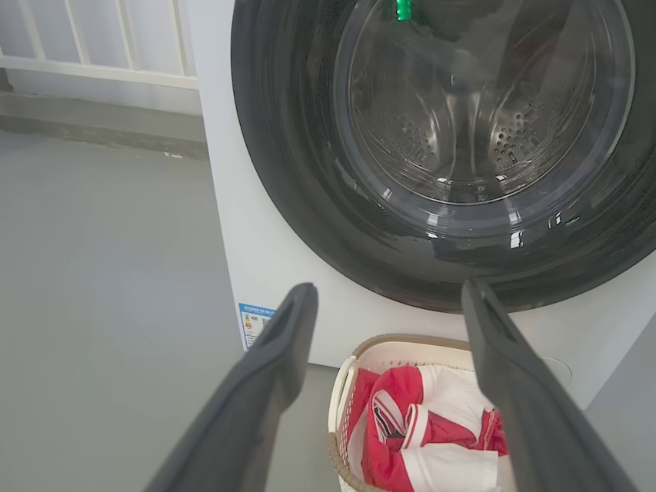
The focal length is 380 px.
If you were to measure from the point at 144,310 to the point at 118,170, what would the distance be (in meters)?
0.776

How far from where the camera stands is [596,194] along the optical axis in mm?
361

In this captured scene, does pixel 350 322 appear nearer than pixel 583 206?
No

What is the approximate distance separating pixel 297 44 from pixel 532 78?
0.238m

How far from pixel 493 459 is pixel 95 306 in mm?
801

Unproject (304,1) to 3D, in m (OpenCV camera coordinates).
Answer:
(-0.021, -0.223, 0.351)

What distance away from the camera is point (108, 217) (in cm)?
112.8

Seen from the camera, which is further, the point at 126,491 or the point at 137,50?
the point at 137,50

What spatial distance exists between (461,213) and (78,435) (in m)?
0.649

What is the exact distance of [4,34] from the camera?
60.28 inches

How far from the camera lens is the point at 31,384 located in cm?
68.4

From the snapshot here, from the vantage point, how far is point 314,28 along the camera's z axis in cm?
36.9

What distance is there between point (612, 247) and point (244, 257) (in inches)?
18.51

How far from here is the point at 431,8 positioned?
353 mm

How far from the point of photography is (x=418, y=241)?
45.5cm

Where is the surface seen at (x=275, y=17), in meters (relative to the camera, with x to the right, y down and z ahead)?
(-0.047, -0.210, 0.358)

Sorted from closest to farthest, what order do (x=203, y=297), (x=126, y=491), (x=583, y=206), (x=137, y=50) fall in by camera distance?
(x=583, y=206)
(x=126, y=491)
(x=203, y=297)
(x=137, y=50)

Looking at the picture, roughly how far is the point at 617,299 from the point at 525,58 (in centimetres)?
32.8

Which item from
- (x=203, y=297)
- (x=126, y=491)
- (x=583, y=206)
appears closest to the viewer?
(x=583, y=206)

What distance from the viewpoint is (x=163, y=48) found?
1.394 m

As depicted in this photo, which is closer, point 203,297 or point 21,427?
point 21,427

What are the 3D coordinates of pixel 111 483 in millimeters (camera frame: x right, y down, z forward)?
(-295, 328, 541)

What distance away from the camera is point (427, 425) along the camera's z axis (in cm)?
46.6
